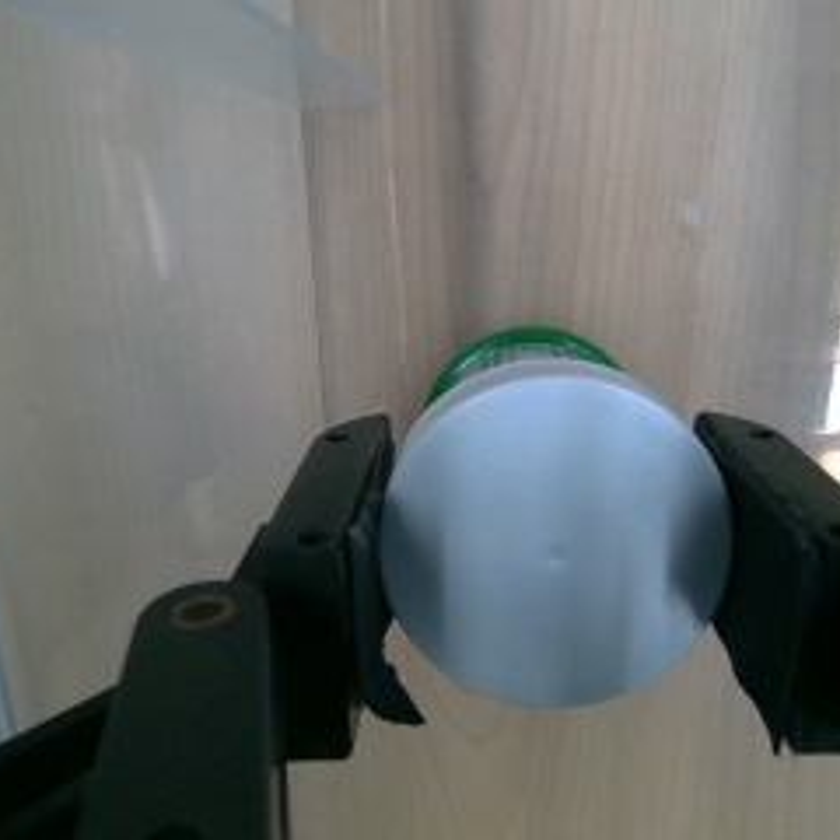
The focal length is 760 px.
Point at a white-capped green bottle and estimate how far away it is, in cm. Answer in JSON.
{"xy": [551, 516], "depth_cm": 8.4}
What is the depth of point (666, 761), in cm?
17.0
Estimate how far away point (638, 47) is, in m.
0.125
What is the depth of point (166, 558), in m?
0.161
